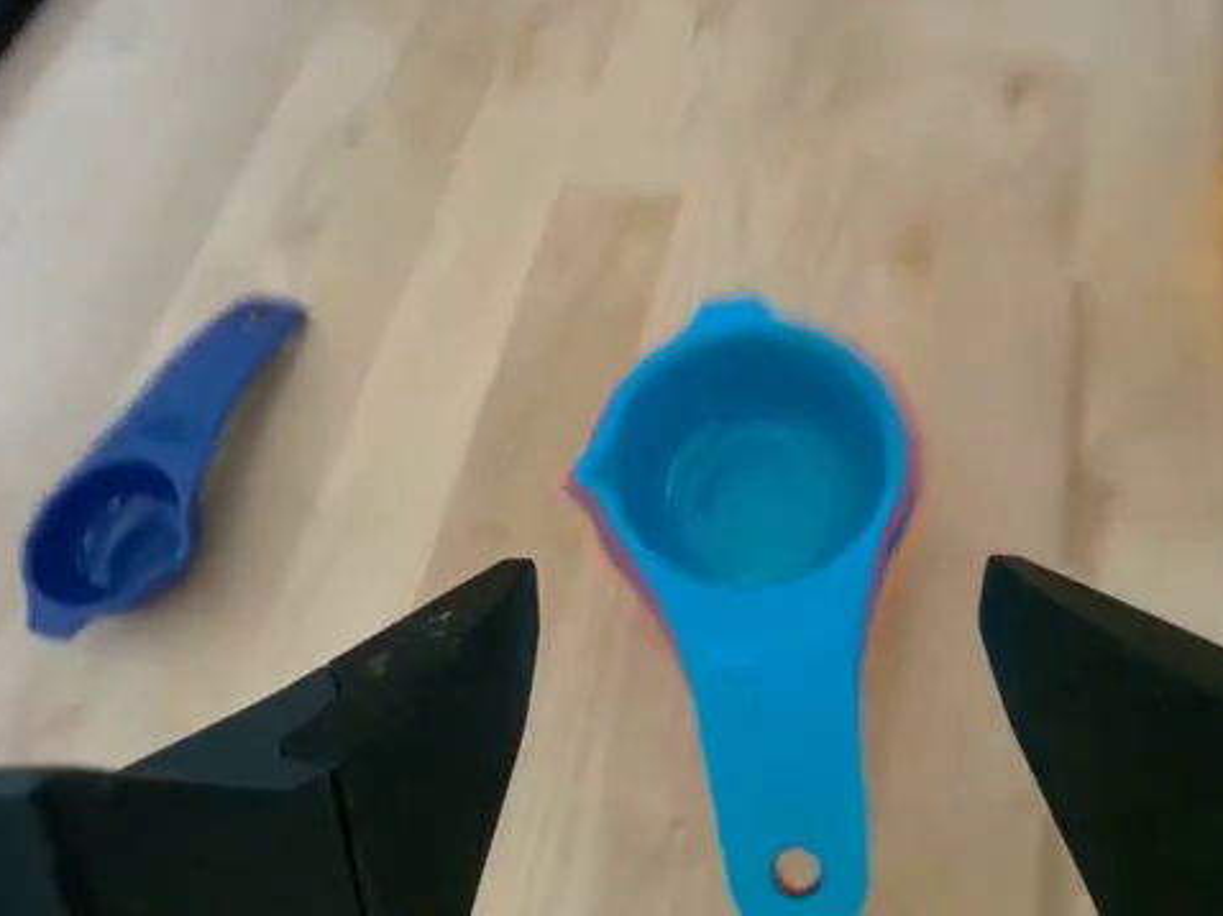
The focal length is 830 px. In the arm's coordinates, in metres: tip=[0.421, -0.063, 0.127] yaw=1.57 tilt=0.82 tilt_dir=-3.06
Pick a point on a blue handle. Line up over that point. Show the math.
Blue handle: pixel (165, 433)
Where the gripper would land: (769, 716)
Error right in the image: about -0.194 m
Error up in the image: about 0.101 m
Image right, in the arm's axes = (cos(yaw), sin(yaw)) = (cos(1.57), sin(1.57)) = (0.001, 1.000)
Image up, in the arm's axes = (-sin(yaw), cos(yaw)) = (-1.000, 0.001)
Move = error right * image right + error up * image up = -0.194 * (0.001, 1.000) + 0.101 * (-1.000, 0.001) = (-0.101, -0.194) m
Goal = tip + move = (0.421, -0.063) + (-0.101, -0.194) = (0.320, -0.257) m
Length of the move = sqrt((-0.101)^2 + (-0.194)^2) = 0.219 m
Lined up to begin with (within 0.02 m)? 0.219 >= 0.02, so no
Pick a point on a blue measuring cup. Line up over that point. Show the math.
Blue measuring cup: pixel (113, 523)
Where the gripper would land: (769, 716)
Error right in the image: about -0.212 m
Error up in the image: about 0.075 m
Image right, in the arm's axes = (cos(yaw), sin(yaw)) = (cos(1.57), sin(1.57)) = (0.001, 1.000)
Image up, in the arm's axes = (-sin(yaw), cos(yaw)) = (-1.000, 0.001)
Move = error right * image right + error up * image up = -0.212 * (0.001, 1.000) + 0.075 * (-1.000, 0.001) = (-0.075, -0.212) m
Goal = tip + move = (0.421, -0.063) + (-0.075, -0.212) = (0.346, -0.275) m
Length of the move = sqrt((-0.075)^2 + (-0.212)^2) = 0.225 m
Lined up to begin with (within 0.02 m)? 0.225 >= 0.02, so no
